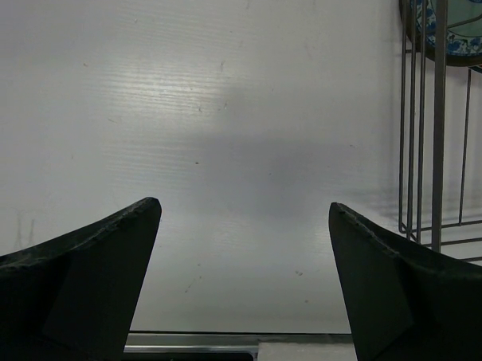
The distance from the fingertips to the teal plate at pixel column 479, row 42 is 0.325 m.
